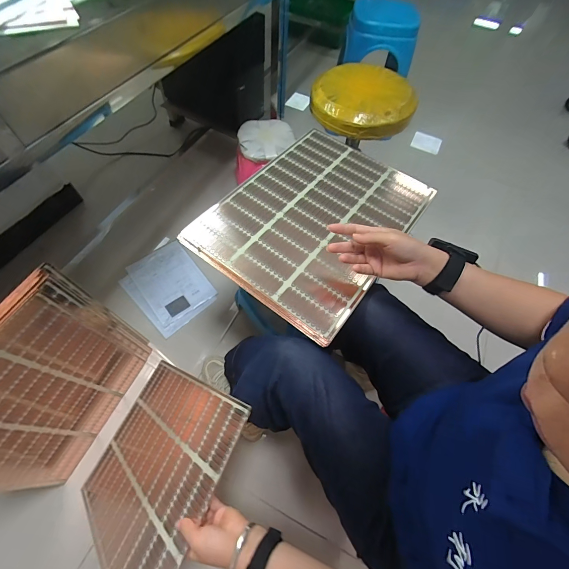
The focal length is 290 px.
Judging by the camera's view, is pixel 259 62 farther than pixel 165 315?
Yes

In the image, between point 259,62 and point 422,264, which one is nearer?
point 422,264

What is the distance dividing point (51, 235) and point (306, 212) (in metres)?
1.079

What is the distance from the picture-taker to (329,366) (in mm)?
469

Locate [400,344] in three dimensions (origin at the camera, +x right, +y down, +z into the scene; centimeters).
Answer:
(20.5, 10.6, 50.6)

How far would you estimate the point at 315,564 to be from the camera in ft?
1.175

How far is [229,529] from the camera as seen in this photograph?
1.332ft

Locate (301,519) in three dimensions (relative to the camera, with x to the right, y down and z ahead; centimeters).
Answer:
(4.4, 59.9, 72.6)

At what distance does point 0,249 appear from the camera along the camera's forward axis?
0.960 meters

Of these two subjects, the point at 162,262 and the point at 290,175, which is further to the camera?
the point at 162,262

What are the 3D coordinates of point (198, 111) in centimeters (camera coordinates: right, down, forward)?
(-37.5, -75.4, 124.1)

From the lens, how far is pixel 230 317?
40.11 inches

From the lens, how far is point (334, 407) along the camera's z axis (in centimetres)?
44.2

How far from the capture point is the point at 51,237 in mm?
1105

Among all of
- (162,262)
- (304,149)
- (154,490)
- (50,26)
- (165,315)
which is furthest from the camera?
(162,262)

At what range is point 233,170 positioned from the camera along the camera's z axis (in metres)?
1.315

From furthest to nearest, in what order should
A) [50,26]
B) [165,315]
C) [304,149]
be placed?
1. [165,315]
2. [304,149]
3. [50,26]

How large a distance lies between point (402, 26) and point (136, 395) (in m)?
1.727

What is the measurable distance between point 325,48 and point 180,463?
2418mm

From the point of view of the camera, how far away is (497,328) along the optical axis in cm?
41.4

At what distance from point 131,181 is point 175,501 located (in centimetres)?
140.2

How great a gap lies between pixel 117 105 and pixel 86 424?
36.96 inches

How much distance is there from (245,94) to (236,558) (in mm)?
1385
